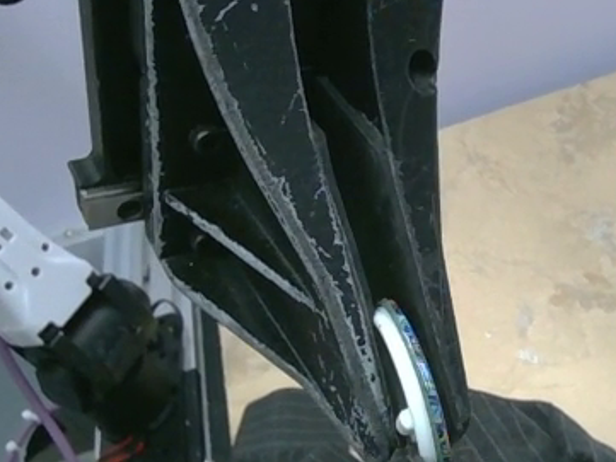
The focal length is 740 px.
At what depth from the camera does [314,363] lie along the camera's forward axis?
16.9cm

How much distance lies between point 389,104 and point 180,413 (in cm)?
52.4

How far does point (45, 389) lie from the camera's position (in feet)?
1.899

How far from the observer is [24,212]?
2.848 ft

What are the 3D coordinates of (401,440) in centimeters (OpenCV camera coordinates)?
(1.9, 4.2, 14.5)

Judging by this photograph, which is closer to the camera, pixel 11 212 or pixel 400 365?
pixel 400 365

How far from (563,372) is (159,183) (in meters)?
0.459

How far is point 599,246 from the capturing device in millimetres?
629

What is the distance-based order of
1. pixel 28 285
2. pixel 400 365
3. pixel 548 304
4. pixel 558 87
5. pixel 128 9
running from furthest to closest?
pixel 558 87, pixel 548 304, pixel 28 285, pixel 128 9, pixel 400 365

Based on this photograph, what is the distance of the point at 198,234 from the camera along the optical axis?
0.186 metres

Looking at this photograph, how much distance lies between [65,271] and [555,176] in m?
0.446

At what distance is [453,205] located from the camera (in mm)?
724

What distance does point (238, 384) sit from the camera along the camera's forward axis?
65.3cm

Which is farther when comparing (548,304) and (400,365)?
(548,304)

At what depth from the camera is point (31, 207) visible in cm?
86.6

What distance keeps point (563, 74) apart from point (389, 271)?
0.749 m

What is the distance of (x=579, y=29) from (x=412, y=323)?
2.420 feet

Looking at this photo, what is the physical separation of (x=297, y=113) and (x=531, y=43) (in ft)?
2.361

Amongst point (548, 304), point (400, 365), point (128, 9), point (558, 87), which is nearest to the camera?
point (400, 365)

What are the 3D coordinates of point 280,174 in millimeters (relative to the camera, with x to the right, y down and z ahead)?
(-5, -10, 145)

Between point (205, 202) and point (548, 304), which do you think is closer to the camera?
point (205, 202)

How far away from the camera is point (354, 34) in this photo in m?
0.149

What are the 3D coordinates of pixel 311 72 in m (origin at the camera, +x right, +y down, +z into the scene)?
(0.001, -0.032, 0.155)
